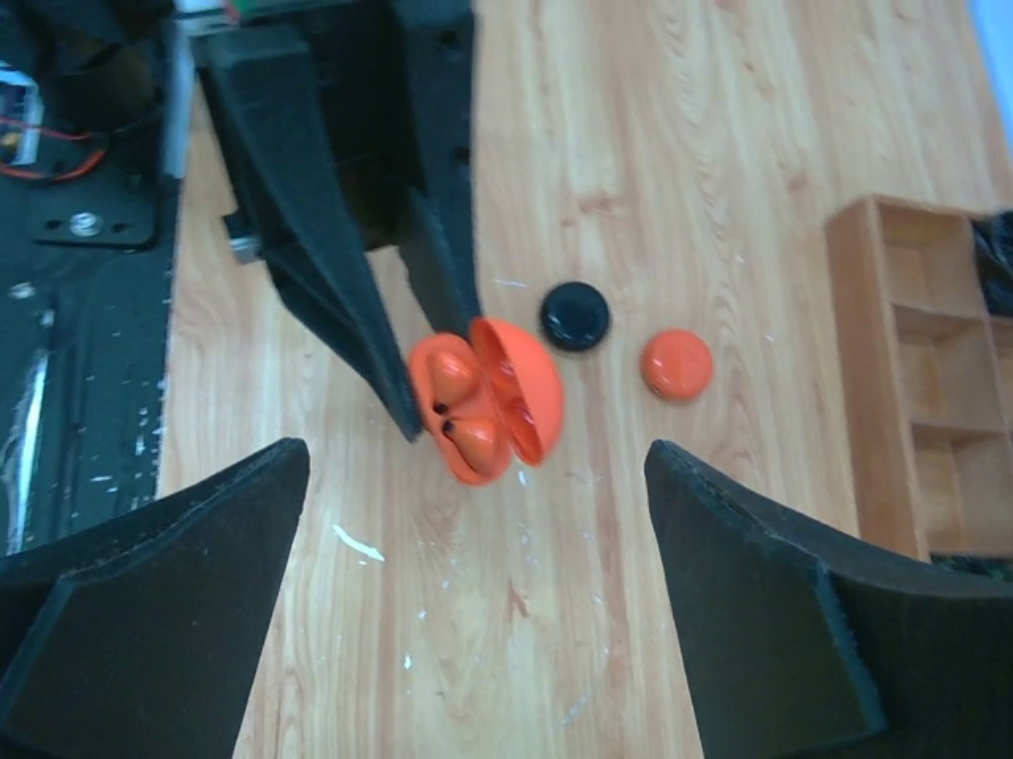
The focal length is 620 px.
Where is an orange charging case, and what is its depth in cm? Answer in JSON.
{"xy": [518, 396], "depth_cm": 18.1}
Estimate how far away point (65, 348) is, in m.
0.35
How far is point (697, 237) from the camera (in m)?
0.47
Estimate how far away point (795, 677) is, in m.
0.08
